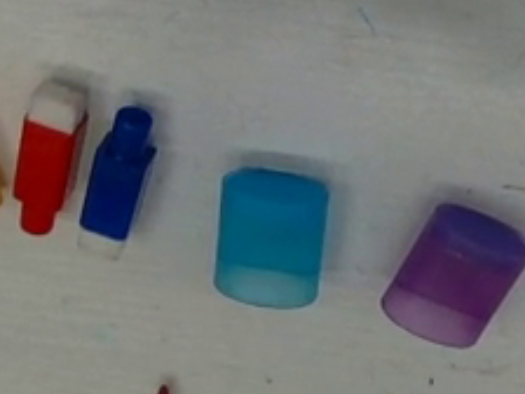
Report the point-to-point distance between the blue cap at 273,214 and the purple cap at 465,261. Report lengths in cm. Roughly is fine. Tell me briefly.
It's about 5 centimetres.
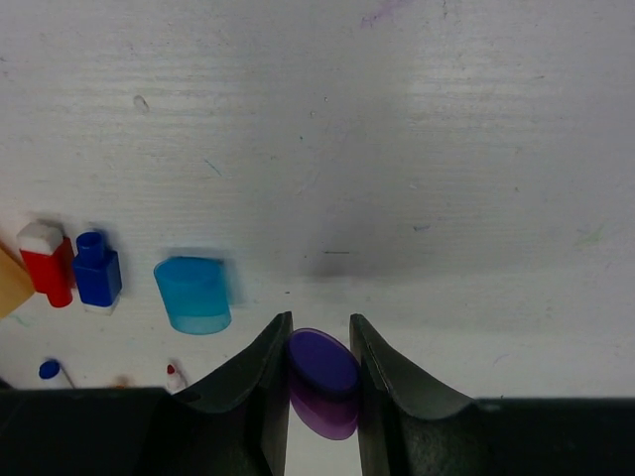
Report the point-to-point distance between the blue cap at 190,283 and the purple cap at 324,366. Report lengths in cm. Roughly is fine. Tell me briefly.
It's about 6 centimetres.
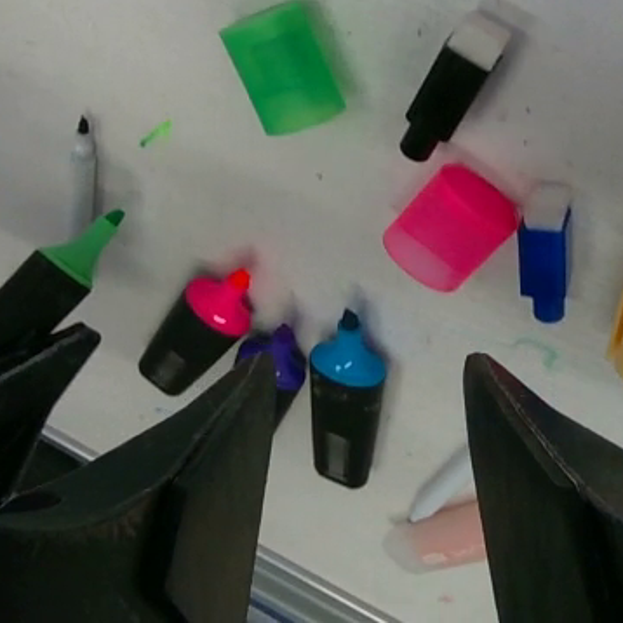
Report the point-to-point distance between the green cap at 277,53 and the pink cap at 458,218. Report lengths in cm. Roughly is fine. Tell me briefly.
It's about 6 centimetres.
